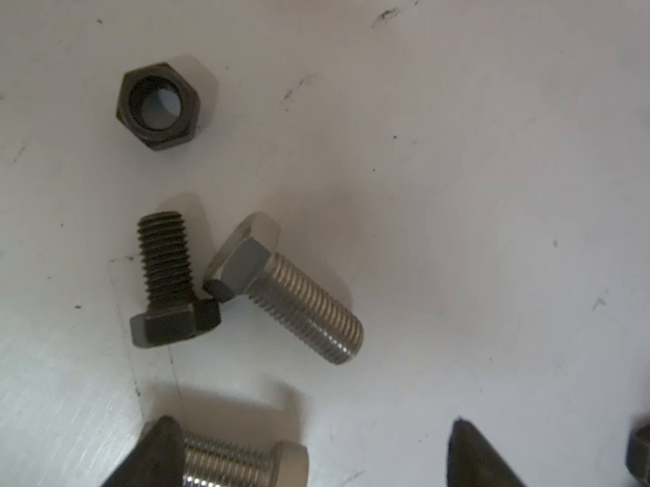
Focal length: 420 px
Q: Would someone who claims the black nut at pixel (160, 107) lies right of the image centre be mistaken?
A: yes
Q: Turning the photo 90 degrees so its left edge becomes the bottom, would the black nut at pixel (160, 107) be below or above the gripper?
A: below
